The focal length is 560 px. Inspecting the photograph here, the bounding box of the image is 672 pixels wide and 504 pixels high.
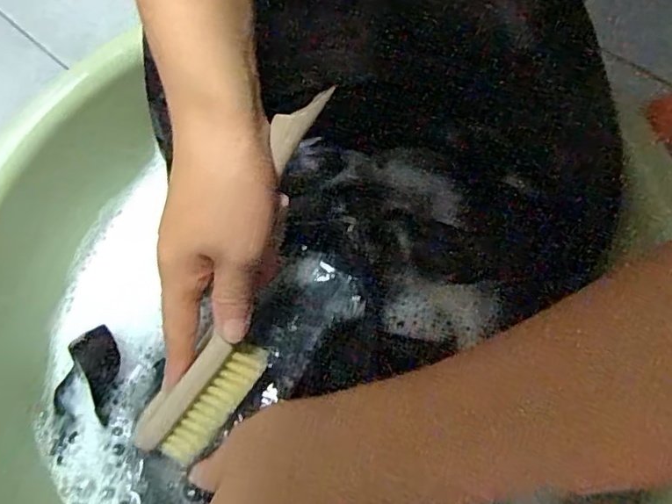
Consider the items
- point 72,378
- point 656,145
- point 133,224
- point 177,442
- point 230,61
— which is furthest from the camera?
point 133,224

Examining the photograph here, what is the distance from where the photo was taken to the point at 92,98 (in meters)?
0.342

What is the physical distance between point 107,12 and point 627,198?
53.1 cm

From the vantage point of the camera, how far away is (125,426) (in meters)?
0.329

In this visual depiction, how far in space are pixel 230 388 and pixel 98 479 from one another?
0.092 m

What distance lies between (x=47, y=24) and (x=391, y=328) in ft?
1.607

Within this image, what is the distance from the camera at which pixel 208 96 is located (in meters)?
0.248

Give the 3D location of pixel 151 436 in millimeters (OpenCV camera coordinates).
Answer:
(-102, 102, 310)

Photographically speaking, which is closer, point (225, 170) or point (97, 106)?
point (225, 170)

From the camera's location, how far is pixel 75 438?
0.324 m

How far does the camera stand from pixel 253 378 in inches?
12.35

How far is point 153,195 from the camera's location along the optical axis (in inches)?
15.94

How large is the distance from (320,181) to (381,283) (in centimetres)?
7.4

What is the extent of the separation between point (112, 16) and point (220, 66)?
40.5 centimetres

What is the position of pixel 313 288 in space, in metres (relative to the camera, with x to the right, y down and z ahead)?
(-0.014, 0.022, 0.339)

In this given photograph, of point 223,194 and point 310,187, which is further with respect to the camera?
point 310,187

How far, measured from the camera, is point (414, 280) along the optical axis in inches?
13.26

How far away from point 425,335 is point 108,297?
21.4 cm

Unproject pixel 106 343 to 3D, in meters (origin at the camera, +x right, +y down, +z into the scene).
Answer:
(-0.136, 0.055, 0.334)

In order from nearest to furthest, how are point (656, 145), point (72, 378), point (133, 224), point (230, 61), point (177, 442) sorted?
point (230, 61), point (656, 145), point (177, 442), point (72, 378), point (133, 224)

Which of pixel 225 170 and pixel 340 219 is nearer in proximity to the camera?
pixel 225 170

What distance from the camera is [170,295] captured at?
0.285m

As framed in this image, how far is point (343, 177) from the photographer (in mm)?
350
